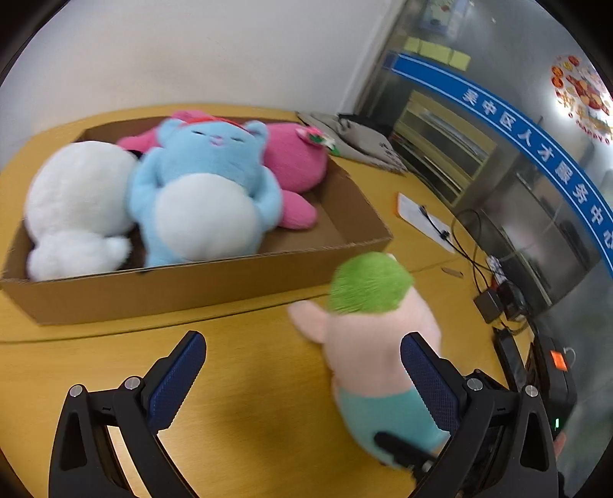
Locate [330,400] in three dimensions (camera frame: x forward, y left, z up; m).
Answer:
(0.212, -0.026, -0.137)

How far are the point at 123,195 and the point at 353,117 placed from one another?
90.4 centimetres

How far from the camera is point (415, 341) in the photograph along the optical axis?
97 mm

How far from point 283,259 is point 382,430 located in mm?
171

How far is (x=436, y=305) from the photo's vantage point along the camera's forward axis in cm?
35.4

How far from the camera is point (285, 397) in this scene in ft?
0.66

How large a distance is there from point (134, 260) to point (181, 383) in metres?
0.21

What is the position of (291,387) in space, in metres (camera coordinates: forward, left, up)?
(0.210, 0.012, -0.120)

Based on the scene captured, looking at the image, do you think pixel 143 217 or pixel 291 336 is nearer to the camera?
pixel 143 217

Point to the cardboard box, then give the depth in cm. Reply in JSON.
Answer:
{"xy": [191, 283], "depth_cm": 19.1}

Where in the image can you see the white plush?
(77, 199)

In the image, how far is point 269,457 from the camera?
15.8cm

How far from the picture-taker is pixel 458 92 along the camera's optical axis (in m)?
0.53

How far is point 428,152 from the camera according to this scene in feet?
2.41

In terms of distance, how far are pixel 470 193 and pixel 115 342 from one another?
0.94m

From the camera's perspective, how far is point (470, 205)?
64.3 centimetres

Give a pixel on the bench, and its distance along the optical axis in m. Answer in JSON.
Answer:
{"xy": [245, 383], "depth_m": 0.198}

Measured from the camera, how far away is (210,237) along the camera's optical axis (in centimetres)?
18.7

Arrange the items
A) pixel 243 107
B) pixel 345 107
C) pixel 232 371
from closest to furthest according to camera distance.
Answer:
pixel 232 371, pixel 243 107, pixel 345 107

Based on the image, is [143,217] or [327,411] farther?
[327,411]
